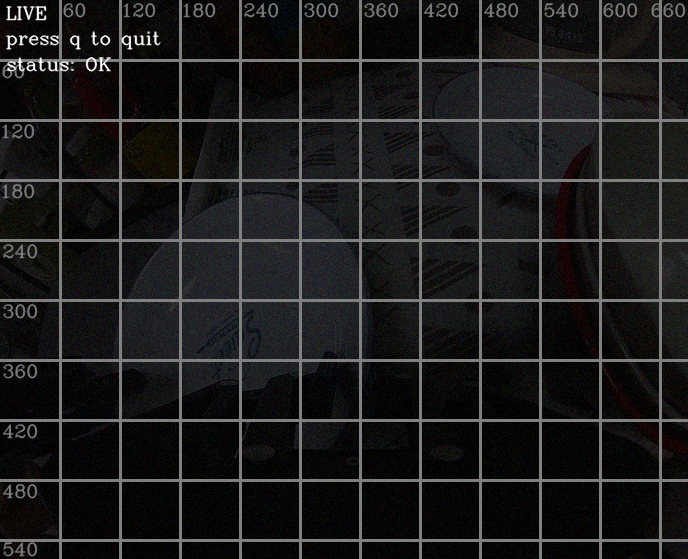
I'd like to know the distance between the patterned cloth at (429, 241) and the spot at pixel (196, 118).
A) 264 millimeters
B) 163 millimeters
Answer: A)
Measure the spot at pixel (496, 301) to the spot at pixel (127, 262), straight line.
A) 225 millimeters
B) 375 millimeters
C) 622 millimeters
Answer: B)
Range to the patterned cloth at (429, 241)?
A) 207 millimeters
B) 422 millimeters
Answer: A)
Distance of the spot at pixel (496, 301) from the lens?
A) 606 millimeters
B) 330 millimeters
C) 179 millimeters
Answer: C)
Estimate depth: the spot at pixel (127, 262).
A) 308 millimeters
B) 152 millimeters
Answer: A)
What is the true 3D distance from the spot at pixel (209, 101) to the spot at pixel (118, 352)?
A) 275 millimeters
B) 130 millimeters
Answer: A)
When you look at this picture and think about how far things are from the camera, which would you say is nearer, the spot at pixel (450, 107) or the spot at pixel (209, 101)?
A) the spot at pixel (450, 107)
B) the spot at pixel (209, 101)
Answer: A)
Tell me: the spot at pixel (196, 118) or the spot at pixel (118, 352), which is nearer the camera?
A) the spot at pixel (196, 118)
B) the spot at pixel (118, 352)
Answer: B)
